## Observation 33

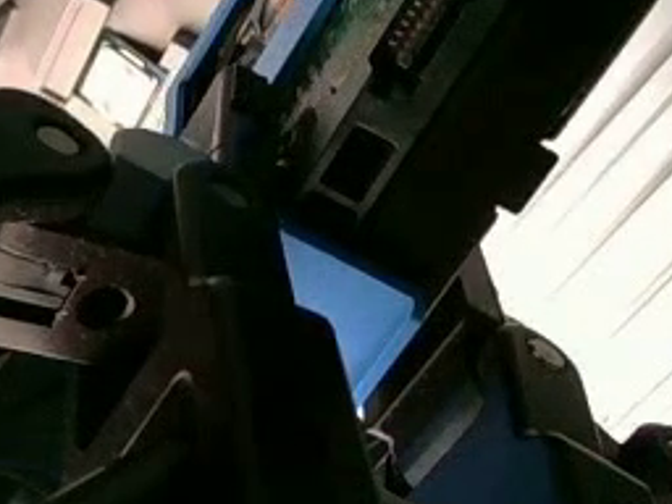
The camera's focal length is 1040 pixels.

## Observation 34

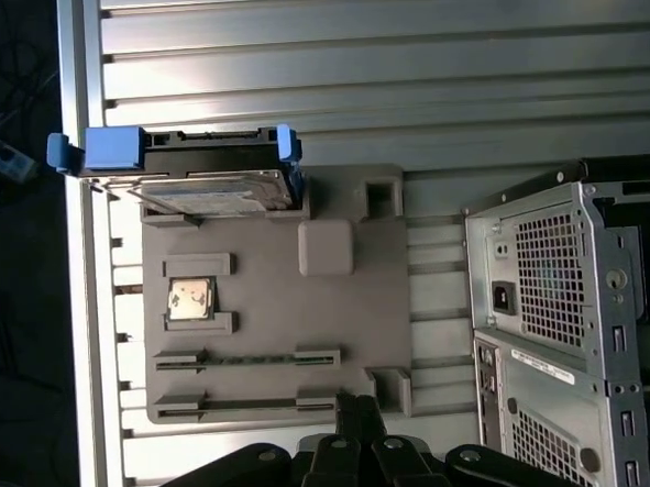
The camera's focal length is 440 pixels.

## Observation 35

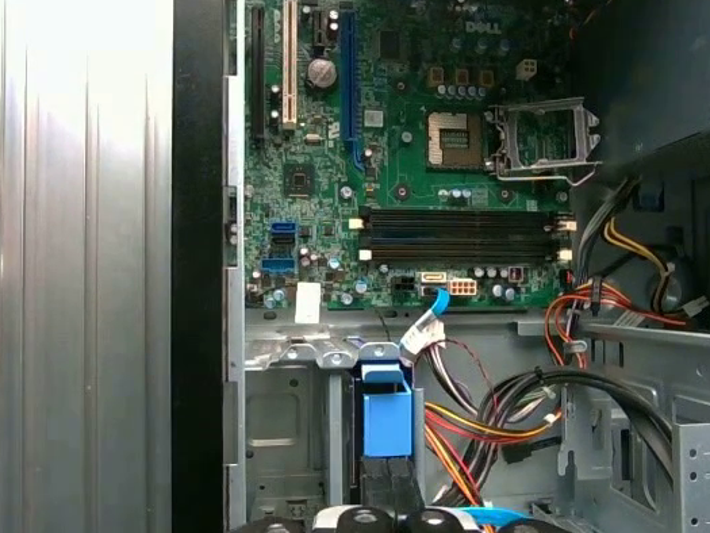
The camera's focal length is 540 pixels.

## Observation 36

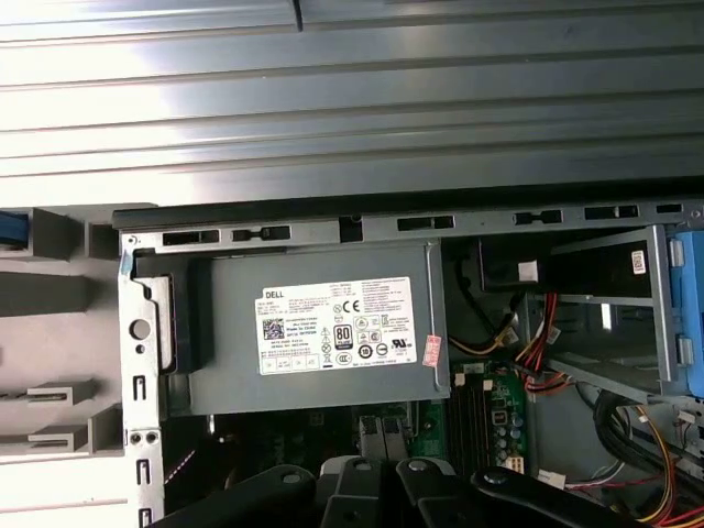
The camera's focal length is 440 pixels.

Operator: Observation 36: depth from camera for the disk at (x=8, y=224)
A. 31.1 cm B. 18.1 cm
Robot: A.
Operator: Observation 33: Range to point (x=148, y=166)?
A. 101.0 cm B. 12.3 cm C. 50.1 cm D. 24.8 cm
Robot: B.
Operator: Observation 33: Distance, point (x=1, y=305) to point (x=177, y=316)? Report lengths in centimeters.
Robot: 1.9 cm.
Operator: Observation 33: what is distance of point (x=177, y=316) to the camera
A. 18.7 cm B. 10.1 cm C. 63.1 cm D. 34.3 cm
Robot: B.
